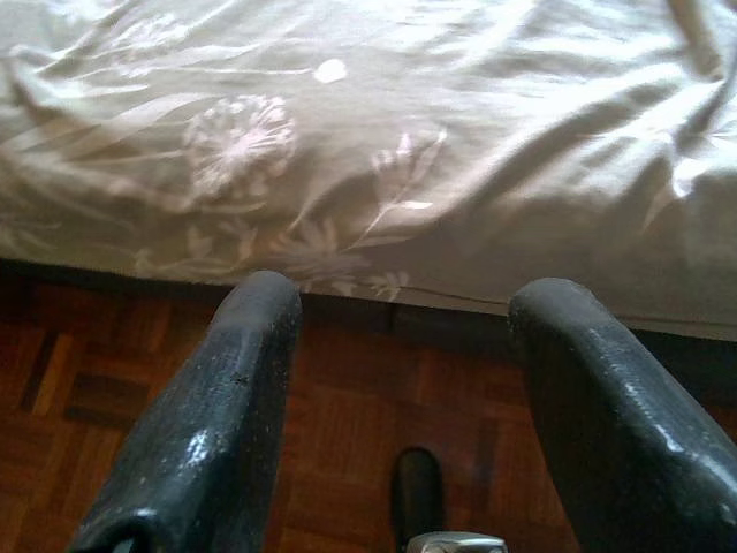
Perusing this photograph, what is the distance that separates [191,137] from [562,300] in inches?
12.85

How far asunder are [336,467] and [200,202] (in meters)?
0.49

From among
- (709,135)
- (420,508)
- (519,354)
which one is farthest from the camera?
(420,508)

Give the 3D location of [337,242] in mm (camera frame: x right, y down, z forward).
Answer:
(-22, -24, 362)

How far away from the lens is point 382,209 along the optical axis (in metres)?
0.34

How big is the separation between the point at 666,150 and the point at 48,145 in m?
0.45

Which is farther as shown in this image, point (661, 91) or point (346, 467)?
point (346, 467)

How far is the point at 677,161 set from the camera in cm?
29.8

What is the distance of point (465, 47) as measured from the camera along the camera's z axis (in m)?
0.33

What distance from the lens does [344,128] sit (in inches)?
13.04

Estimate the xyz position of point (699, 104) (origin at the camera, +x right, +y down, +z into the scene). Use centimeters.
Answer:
(22.2, -11.2, 30.4)

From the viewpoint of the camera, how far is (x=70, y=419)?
0.79m

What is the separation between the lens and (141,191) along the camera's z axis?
0.36m

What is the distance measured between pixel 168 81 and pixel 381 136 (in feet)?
0.56

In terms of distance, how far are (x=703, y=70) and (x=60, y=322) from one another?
0.97 m

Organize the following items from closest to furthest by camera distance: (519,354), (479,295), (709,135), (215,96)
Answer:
1. (519,354)
2. (709,135)
3. (215,96)
4. (479,295)

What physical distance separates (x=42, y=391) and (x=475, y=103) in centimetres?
86.2

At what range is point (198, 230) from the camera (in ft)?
1.28

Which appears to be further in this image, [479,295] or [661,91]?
[479,295]

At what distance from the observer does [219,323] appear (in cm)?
7.7

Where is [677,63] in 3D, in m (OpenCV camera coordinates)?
(0.215, -0.144, 0.315)

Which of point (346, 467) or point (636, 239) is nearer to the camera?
point (636, 239)

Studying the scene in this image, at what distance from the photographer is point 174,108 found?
349mm
